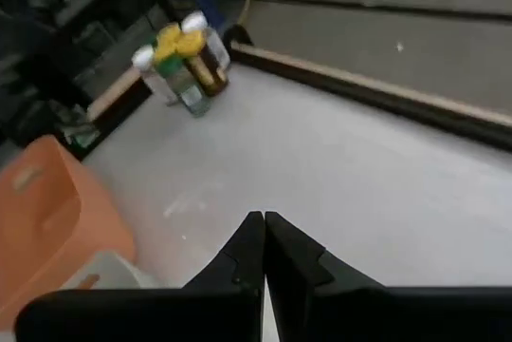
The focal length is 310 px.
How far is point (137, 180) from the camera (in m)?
0.538
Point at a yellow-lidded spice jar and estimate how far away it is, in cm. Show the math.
Position in the image: (207, 70)
Edge pixels: (185, 34), (217, 92)
Apparent span = √((217 − 185)² + (92 − 34)²) = 66 px
Actual span ≈ 11.1 cm
Depth = focal length × actual span ÷ apparent span = 310 × 11.1 ÷ 66 = 52.1 cm
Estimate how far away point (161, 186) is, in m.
0.502
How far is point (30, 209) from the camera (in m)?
0.550
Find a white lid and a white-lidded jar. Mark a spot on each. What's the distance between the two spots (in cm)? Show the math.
White lid: pixel (194, 23), depth ≈ 53.6 cm
White-lidded jar: pixel (156, 84), depth ≈ 57.8 cm
Offset in the image plane ≈ 12.1 cm
Depth offset = 57.8 − 53.6 = 4.2 cm
Straight-line distance = √(offset in the image plane² + depth offset²) = √(12.1² + 4.2²) = 12.8 cm
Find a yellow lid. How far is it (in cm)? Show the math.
Position in the image: (192, 42)
Edge pixels: (176, 49), (205, 39)
Apparent span = √((205 − 176)² + (49 − 39)²) = 31 px
Actual span ≈ 5.0 cm
Depth = focal length × actual span ÷ apparent span = 310 × 5.0 ÷ 31 = 50.0 cm
